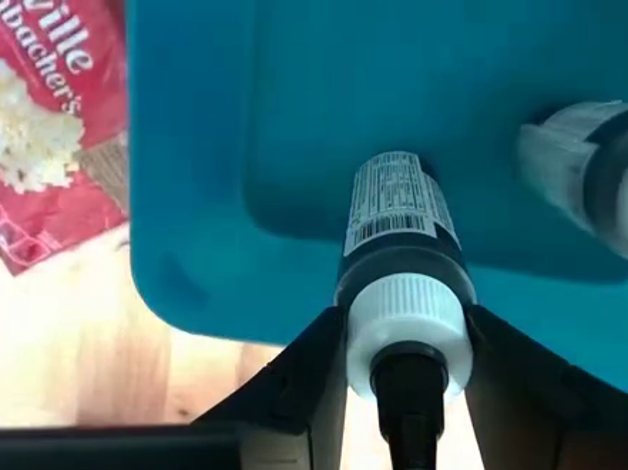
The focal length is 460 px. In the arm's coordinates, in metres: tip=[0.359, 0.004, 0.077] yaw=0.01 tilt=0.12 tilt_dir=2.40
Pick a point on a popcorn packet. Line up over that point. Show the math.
Popcorn packet: at (32, 116)
Spot straight below the gripper: (414, 330)
Offset right in the image: about -0.138 m
Offset up in the image: about 0.050 m
Image right, in the arm's axes = (cos(yaw), sin(yaw)) = (cos(0.01), sin(0.01)) = (1.000, 0.010)
Image up, in the arm's axes = (-sin(yaw), cos(yaw)) = (-0.010, 1.000)
Move = offset right * image right + offset up * image up = -0.138 * (1.000, 0.010) + 0.050 * (-0.010, 1.000) = (-0.139, 0.049) m
Goal = tip + move = (0.359, 0.004) + (-0.139, 0.049) = (0.220, 0.053) m
Length of the move = sqrt((-0.139)^2 + 0.049^2) = 0.147 m
Lined up already (within 0.02 m)? 0.147 >= 0.02, so no
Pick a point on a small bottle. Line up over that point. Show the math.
Small bottle: at (398, 285)
Spot straight below the gripper: (414, 330)
Offset right in the image: about -0.004 m
Offset up in the image: about 0.016 m
Image right, in the arm's axes = (cos(yaw), sin(yaw)) = (cos(0.01), sin(0.01)) = (1.000, 0.010)
Image up, in the arm's axes = (-sin(yaw), cos(yaw)) = (-0.010, 1.000)
Move = offset right * image right + offset up * image up = -0.004 * (1.000, 0.010) + 0.016 * (-0.010, 1.000) = (-0.004, 0.016) m
Goal = tip + move = (0.359, 0.004) + (-0.004, 0.016) = (0.355, 0.020) m
Length of the move = sqrt((-0.004)^2 + 0.016^2) = 0.016 m
Lined up already (within 0.02 m)? 0.016 < 0.02, so yes
